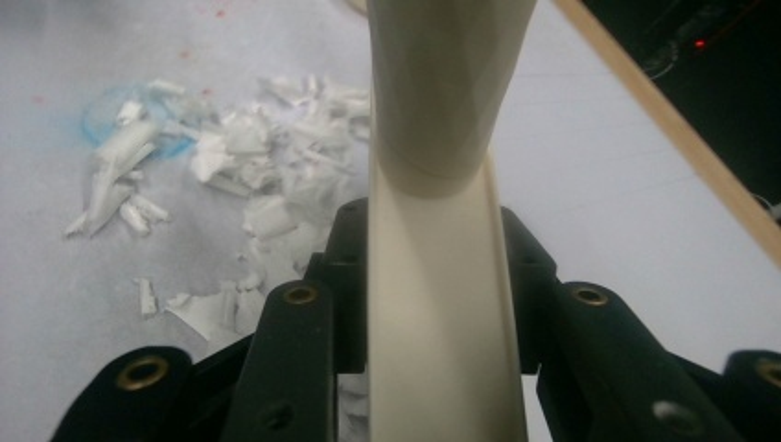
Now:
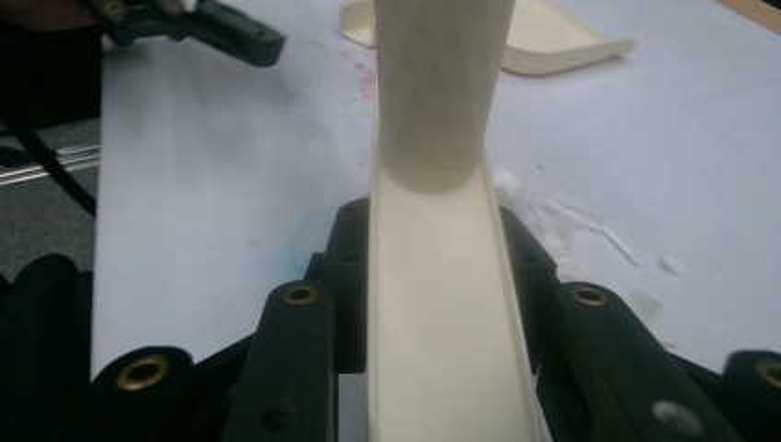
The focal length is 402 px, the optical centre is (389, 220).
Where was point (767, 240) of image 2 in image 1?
[513, 185]
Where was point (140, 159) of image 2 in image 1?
out of view
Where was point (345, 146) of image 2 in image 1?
[171, 34]
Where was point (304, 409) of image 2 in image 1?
on the gripper
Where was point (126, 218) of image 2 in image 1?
out of view
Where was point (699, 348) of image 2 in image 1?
hidden
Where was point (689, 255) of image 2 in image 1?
hidden
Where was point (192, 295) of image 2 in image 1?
out of view
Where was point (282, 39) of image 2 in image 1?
out of view
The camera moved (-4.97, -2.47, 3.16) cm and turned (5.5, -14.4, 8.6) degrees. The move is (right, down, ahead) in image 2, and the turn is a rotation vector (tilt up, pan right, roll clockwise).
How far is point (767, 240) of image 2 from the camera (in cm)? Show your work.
Same point in image 1: (513, 185)
Lens distortion: small
Corrected for the turn = (513, 185) rotated by (-5.5, 14.4, -8.6) degrees = (629, 194)
Disparity in x = 629 - 767 = -138 px
Pixels from centre = 629 - 389 = 240 px
Depth = (focal length × move right - pixels from centre × move ahead) / disparity = (402 × (-4.97) - 240 × 3.16) / (-138) = (-1997.94 - 758.4) / (-138) = -2756.34 / (-138) = 20.0 cm
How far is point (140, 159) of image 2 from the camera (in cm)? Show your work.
Same point in image 1: out of view, so can't triangulate
Depth by eye ≈ 21.4 cm
